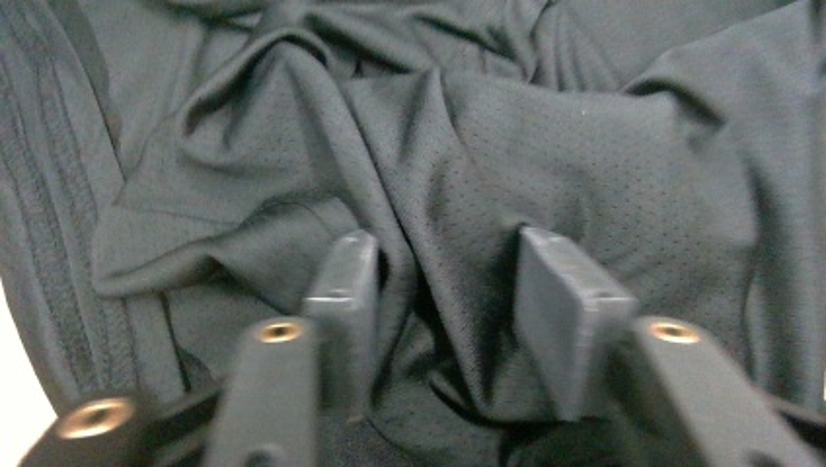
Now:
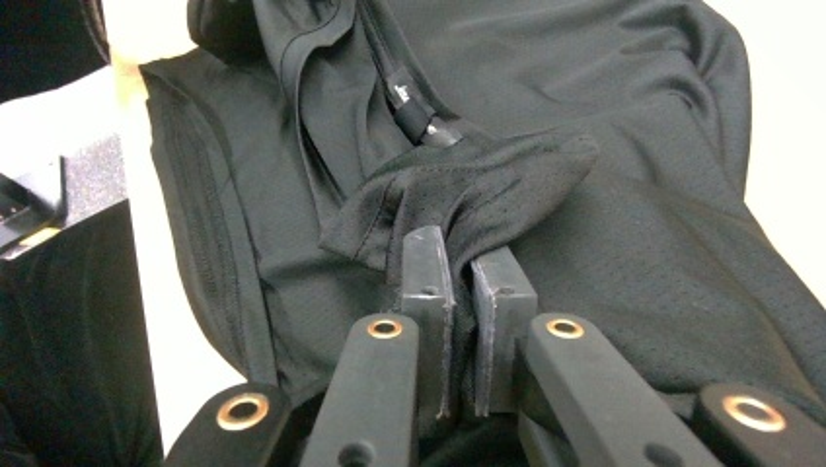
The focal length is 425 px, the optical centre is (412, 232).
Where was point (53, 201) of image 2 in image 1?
out of view
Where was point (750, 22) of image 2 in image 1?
out of view
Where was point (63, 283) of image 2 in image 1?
out of view
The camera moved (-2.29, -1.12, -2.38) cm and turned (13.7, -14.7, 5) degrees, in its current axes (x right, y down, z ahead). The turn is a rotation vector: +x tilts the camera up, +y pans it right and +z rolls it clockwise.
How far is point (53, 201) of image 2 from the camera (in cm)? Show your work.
Match in image 1: out of view, so can't triangulate
Estimated depth ≈ 125.1 cm
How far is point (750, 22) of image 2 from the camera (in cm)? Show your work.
Match in image 1: out of view, so can't triangulate
Estimated depth ≈ 22.2 cm
